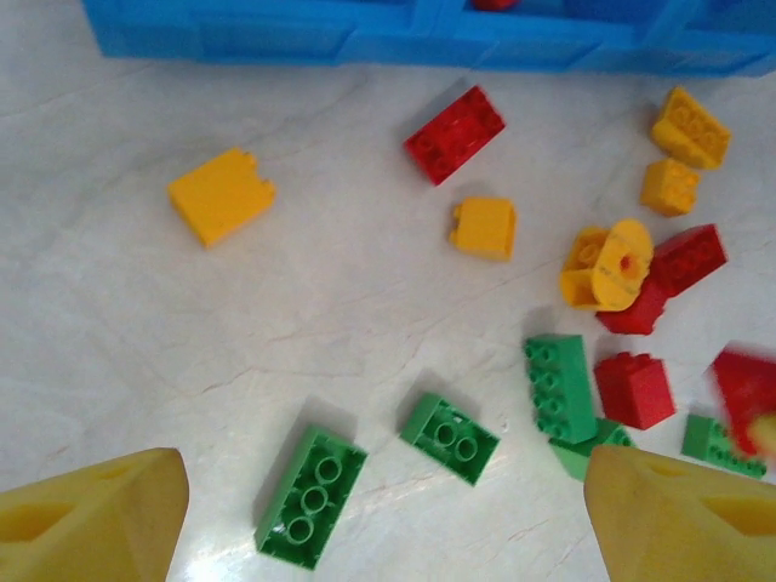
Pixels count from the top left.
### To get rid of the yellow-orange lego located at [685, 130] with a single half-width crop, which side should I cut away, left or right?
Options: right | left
right

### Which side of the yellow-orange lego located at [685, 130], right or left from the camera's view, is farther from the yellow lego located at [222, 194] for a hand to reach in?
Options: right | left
right

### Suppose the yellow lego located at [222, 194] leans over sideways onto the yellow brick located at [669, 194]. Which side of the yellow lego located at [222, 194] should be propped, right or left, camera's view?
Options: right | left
right

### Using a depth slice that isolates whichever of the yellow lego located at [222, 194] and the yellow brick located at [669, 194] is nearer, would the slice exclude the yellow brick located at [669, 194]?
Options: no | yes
yes

